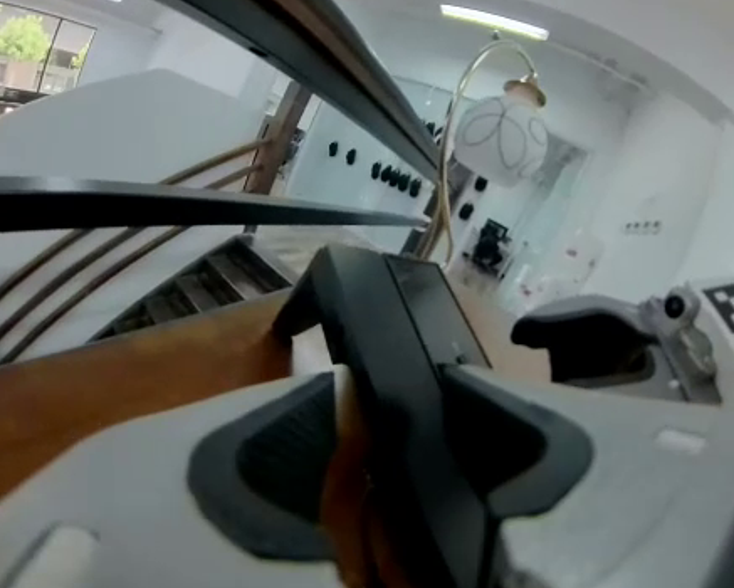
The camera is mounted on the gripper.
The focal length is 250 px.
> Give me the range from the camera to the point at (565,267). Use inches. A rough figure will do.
75 in.
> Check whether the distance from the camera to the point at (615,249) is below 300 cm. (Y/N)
Y
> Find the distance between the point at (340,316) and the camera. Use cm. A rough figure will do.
It's roughly 14 cm from the lens.
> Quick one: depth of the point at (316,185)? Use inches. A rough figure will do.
The camera is 147 in from the point at (316,185).
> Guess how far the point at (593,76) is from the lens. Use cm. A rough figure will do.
I'd say 170 cm.
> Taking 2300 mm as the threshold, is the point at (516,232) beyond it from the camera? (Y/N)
Y
